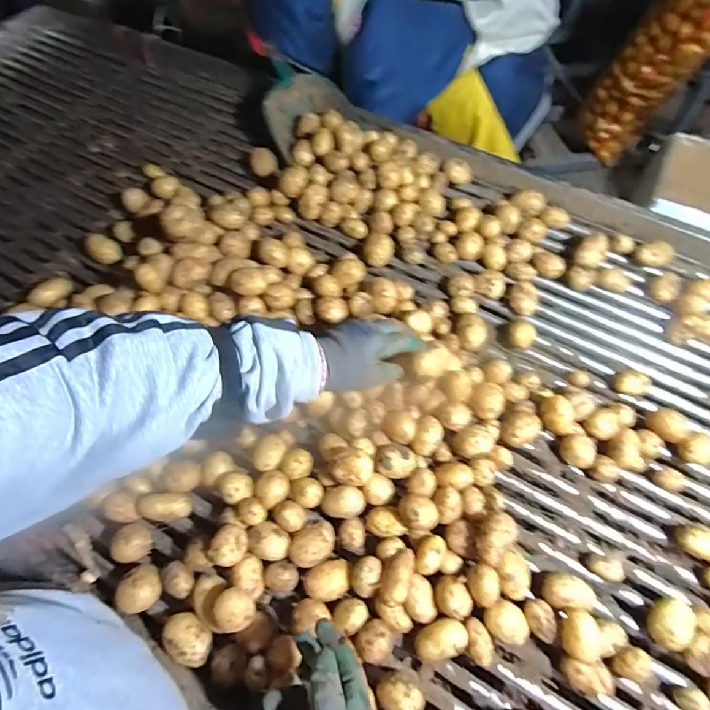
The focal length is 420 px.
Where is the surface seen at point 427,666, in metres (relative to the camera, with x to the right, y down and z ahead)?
(0.088, 0.377, 0.511)

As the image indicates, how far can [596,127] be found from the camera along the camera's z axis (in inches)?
71.15

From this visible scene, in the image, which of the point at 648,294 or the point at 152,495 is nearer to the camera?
the point at 152,495

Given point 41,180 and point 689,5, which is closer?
point 41,180

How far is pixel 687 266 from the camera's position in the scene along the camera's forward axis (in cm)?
77.3

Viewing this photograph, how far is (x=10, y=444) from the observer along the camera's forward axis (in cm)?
26.3

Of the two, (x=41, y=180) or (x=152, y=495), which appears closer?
(x=152, y=495)

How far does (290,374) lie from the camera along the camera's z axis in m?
0.438

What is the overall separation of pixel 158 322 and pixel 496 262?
0.595 m

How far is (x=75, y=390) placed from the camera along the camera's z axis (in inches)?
12.16

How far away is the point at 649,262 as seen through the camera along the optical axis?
0.758 metres

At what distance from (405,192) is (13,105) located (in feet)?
3.349

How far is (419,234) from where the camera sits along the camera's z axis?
796mm

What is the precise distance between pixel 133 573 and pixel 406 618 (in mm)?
338

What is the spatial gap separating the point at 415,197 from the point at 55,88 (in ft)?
3.222

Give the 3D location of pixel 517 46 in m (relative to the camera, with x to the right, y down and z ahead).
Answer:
(0.401, -0.759, 1.040)

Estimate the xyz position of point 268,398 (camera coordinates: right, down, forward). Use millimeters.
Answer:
(-91, 46, 440)

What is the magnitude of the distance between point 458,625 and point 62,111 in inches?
53.00

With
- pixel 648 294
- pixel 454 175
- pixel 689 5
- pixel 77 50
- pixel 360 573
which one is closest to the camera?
pixel 360 573

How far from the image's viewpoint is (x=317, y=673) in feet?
1.231

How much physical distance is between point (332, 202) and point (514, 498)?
0.599 metres

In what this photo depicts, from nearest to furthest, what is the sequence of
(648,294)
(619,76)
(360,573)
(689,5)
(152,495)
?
(360,573), (152,495), (648,294), (689,5), (619,76)

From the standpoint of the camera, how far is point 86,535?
1.853 ft
